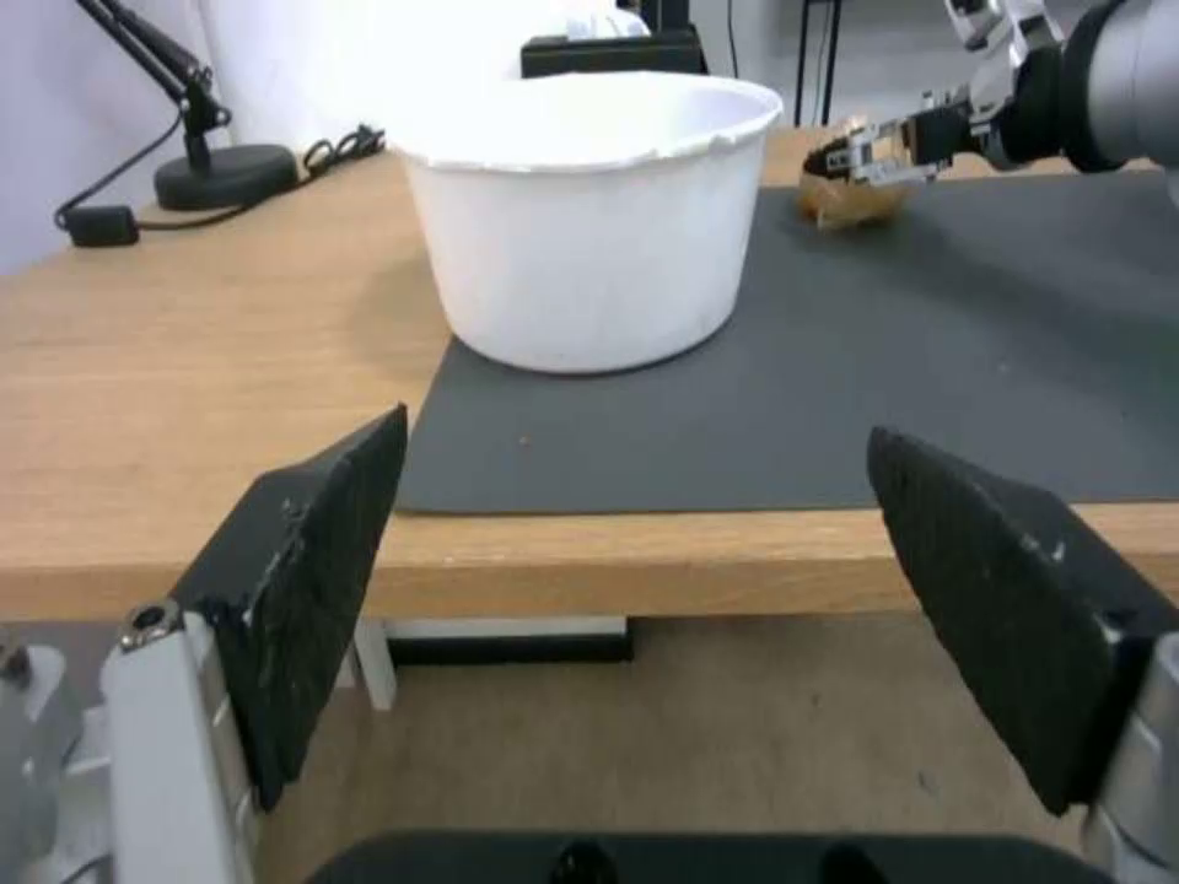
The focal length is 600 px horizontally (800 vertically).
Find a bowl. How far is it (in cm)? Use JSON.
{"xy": [591, 224], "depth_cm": 28.3}
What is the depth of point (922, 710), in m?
1.088
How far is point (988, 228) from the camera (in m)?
0.477
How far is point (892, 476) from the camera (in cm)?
12.0
